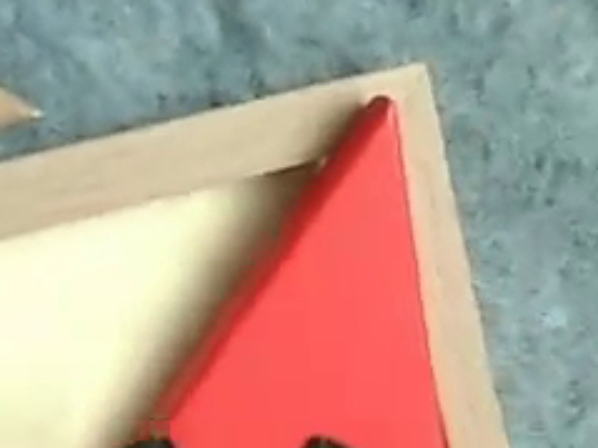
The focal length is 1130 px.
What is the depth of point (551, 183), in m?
0.18
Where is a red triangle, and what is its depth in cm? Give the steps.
Position in the image: (324, 339)
Endpoints: (190, 371), (427, 332)
Apparent size = sqrt((427 - 190)^2 + (371 - 332)^2) = 240 px
Physical size: about 3.5 cm
Distance = focal length * physical size / apparent size = 1130 * 3.5 / 240 = 16.5 cm
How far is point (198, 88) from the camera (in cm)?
16.5
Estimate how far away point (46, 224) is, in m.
0.15
